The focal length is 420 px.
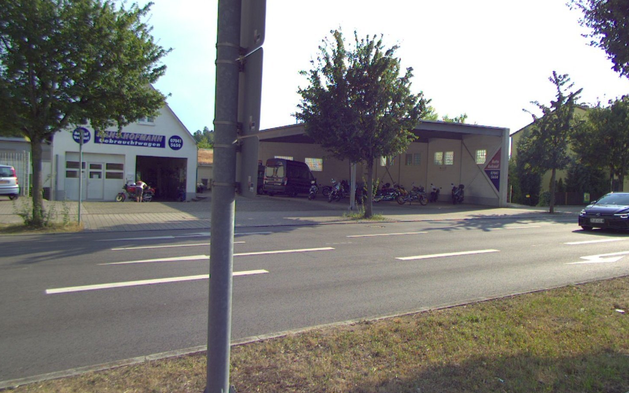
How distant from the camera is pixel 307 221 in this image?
15778 mm

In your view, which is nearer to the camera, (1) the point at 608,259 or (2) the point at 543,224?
(1) the point at 608,259

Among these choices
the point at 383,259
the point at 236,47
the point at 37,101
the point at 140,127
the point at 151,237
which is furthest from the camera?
the point at 140,127

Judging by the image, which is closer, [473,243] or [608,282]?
[608,282]

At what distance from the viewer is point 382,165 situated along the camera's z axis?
138 feet

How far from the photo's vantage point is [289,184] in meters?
32.1

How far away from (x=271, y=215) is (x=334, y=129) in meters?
4.21

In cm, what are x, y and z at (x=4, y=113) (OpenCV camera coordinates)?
(-850, -218, 1163)

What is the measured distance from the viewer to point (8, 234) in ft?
36.1

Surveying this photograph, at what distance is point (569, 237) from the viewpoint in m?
12.4

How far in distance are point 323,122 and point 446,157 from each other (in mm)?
19409

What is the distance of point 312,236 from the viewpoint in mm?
11728

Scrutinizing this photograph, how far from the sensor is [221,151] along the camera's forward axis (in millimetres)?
2397

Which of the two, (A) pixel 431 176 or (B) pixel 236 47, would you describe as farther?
(A) pixel 431 176

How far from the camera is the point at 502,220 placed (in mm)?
17983

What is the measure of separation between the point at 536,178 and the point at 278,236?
116ft

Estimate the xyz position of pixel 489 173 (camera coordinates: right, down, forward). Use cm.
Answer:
(1233, -155, 2967)

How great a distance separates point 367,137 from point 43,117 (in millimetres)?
11616

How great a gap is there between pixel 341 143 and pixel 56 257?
11.8m

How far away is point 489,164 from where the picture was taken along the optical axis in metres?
29.7

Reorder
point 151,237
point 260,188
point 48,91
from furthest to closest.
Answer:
point 260,188 → point 48,91 → point 151,237

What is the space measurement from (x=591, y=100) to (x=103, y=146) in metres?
31.9

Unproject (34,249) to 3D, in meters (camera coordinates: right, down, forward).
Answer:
(-5.85, 1.06, 8.93)
